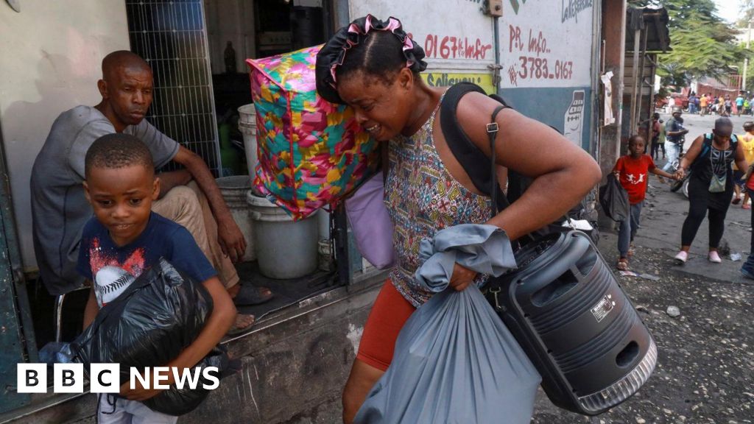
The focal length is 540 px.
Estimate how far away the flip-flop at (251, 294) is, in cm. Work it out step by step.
Opposite edges: (233, 298), (273, 295)
Real size ≈ 24.0 cm
Size in the image = √((273 - 233)² + (298 - 295)²) = 40 px
Distance = focal length × real size / size in the image = 540 × 24.0 / 40 = 324.0 cm
